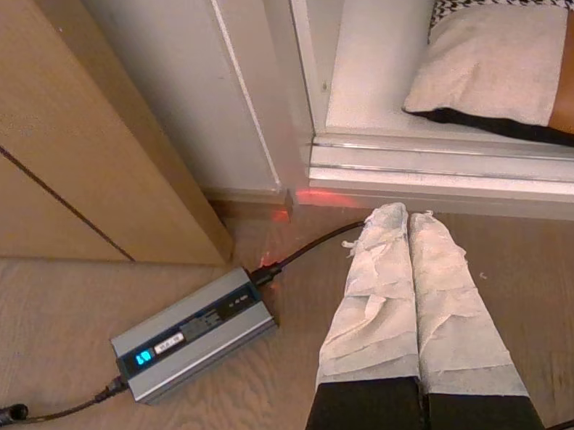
- how long is the grey power box at pixel (184, 338) actually, not in the image
In cm, please. Just the number.
= 21.1
- Estimate the grey power box at pixel (184, 338)'s real width, not how big it looks in the image. In cm, please. Just the number.
= 10.2
- How far does the grey power box at pixel (184, 338) lie from the point of view of this shot? In cm, please. Just the number.
= 66.0
